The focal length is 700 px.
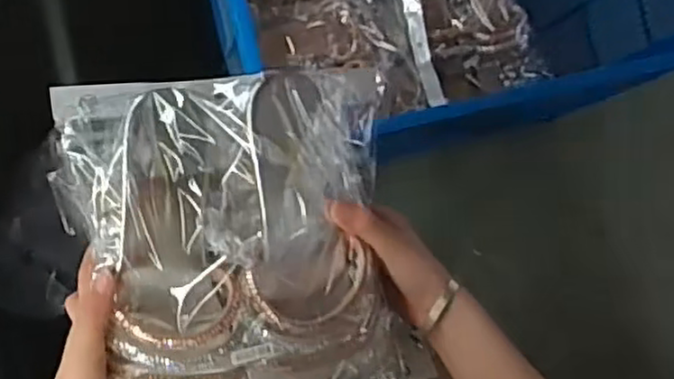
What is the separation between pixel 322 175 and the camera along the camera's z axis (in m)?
0.507

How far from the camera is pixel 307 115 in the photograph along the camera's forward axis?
0.494 m

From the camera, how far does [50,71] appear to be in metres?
1.398

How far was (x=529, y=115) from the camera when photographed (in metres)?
1.641

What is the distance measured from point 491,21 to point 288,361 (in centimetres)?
87.3

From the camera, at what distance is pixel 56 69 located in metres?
1.407

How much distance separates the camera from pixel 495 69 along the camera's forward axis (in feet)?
4.011

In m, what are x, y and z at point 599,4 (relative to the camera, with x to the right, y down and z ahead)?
(0.486, -0.342, 1.473)

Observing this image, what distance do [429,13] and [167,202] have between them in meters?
0.837

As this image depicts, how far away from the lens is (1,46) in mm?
1340

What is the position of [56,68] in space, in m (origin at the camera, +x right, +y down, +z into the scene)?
(-0.575, -0.247, 1.406)

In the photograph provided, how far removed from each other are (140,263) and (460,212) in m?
1.387

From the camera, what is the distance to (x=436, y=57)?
3.882ft

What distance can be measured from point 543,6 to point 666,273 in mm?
871

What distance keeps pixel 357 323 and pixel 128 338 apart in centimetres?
16.4

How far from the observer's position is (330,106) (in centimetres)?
50.6

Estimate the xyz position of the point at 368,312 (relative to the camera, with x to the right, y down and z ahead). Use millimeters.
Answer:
(21, 90, 511)

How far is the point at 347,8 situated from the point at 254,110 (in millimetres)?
637
